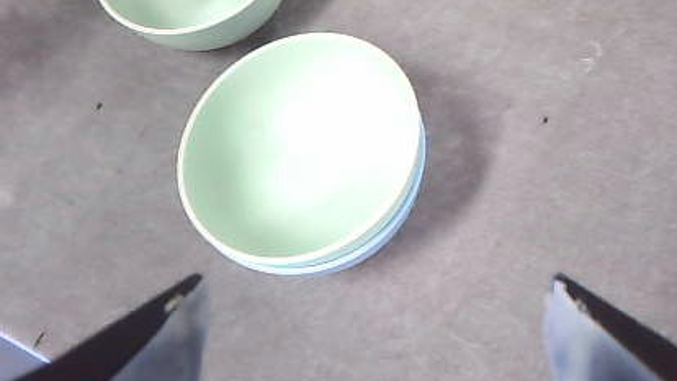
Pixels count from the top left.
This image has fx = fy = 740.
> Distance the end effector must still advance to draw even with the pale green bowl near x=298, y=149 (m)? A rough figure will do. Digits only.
0.31
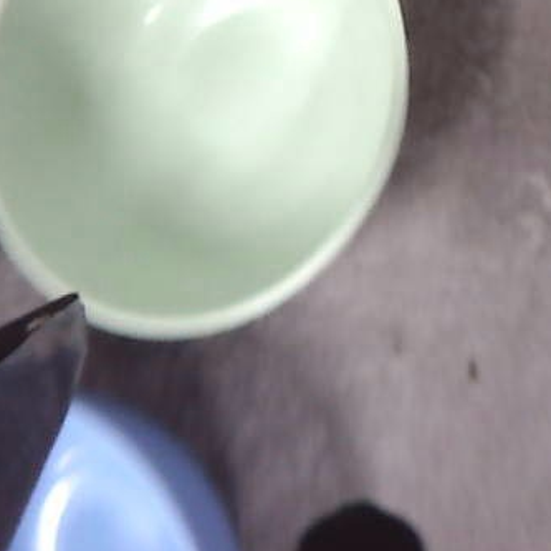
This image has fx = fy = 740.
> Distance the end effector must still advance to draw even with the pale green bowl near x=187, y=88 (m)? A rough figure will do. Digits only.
0.14
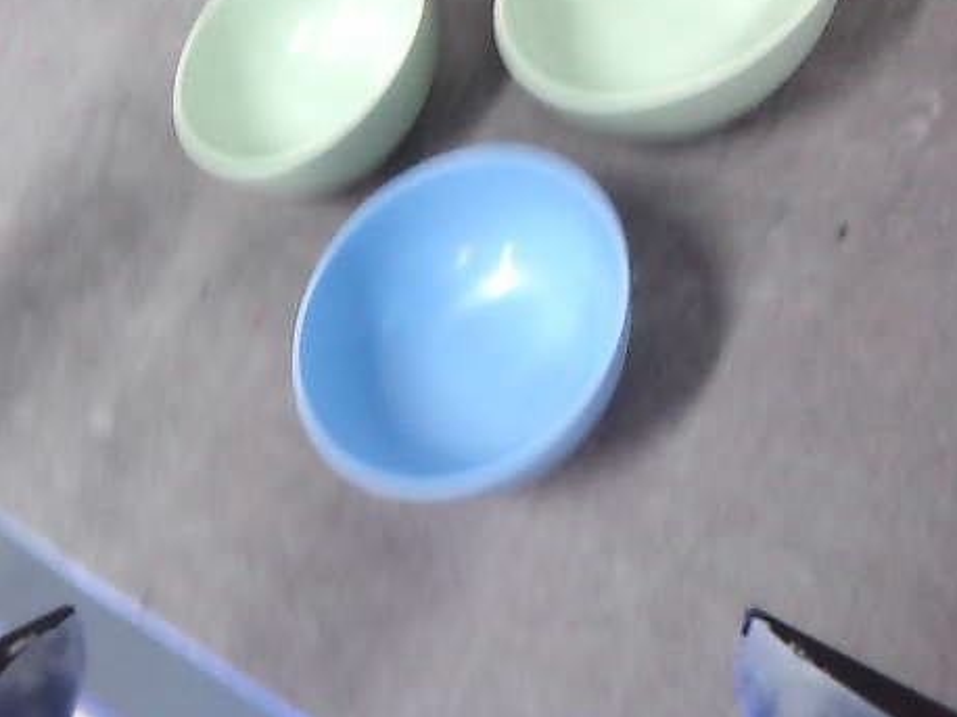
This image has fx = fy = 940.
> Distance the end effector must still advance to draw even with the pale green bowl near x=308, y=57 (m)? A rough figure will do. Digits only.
0.41
